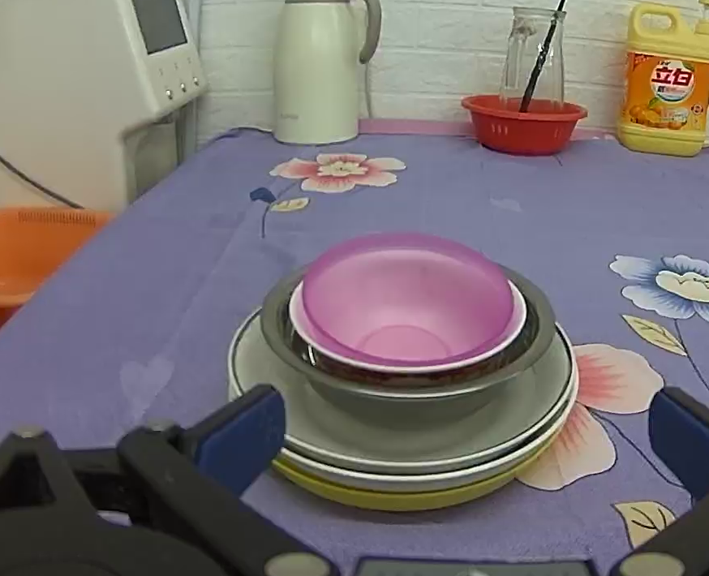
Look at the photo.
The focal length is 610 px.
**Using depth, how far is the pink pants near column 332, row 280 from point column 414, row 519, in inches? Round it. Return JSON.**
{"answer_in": null}

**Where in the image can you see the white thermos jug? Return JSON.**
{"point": [316, 64]}

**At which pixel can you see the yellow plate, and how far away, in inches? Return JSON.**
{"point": [393, 499], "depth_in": 10}

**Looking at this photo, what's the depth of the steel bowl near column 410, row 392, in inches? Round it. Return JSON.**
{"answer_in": 10}

